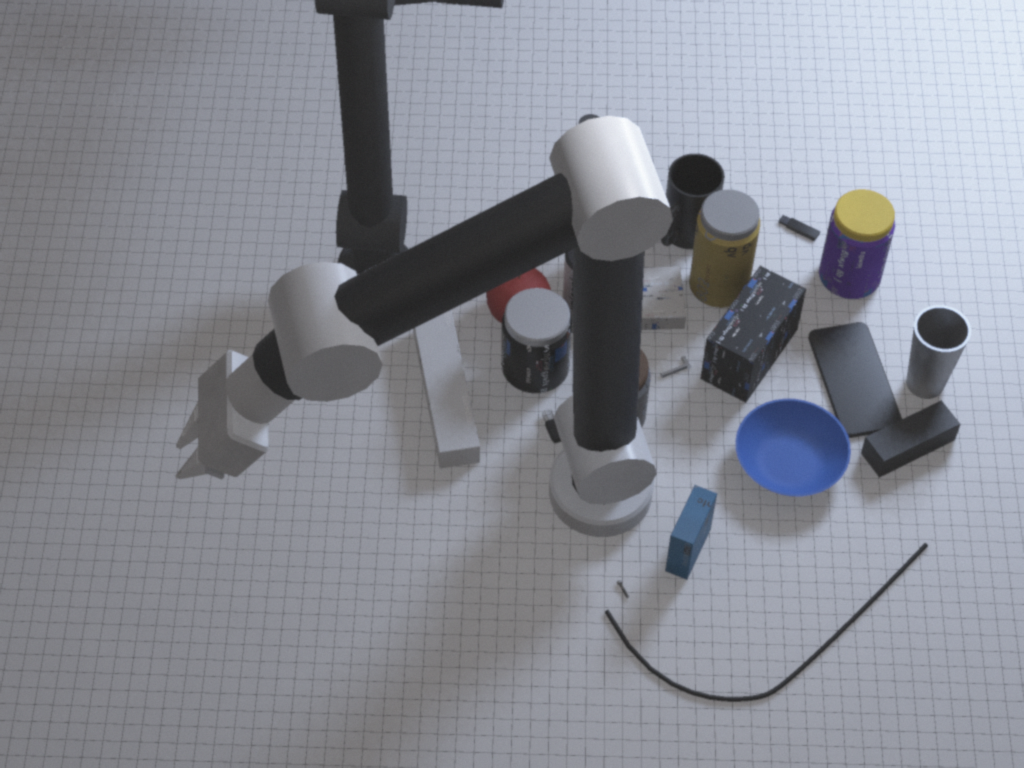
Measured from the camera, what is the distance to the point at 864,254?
8.221 feet

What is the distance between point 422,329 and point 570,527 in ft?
1.025

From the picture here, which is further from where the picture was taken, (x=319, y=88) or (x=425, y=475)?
(x=319, y=88)

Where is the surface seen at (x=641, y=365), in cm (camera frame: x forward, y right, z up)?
(240.2, 15.0, 2.1)

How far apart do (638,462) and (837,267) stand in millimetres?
429

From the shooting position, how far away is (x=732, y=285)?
2.536 meters

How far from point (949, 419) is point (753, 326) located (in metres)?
0.255

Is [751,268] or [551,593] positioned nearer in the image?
[551,593]

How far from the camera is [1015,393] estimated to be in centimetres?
251.3

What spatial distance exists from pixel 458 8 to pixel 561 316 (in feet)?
2.050

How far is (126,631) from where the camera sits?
232.3 cm

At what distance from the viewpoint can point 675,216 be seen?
2588 mm

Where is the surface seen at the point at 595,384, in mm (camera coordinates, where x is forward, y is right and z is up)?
(2176, 87, -1)

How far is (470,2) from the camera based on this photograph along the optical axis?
2398 millimetres

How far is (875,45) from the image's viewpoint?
9.276 feet

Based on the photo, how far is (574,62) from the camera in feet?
9.200

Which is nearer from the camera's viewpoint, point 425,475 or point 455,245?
point 455,245

